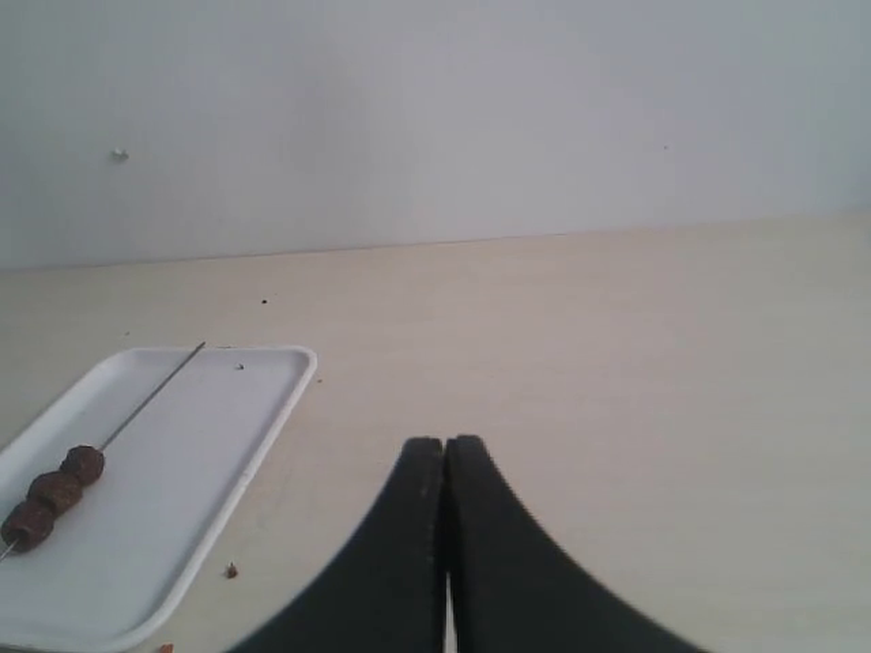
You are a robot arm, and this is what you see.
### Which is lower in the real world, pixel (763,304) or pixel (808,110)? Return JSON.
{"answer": "pixel (763,304)"}

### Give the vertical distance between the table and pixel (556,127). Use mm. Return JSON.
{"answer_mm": 108}

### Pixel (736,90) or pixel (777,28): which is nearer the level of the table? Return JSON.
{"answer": "pixel (736,90)"}

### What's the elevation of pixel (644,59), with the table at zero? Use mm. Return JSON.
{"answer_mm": 162}

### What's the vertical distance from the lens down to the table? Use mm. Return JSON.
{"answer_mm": 285}

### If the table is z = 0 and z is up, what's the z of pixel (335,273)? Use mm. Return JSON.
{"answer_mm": 0}

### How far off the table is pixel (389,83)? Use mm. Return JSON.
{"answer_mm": 161}

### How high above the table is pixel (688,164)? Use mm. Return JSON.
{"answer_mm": 63}

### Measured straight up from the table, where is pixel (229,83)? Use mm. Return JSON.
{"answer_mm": 173}

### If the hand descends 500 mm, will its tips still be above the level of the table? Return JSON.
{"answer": false}

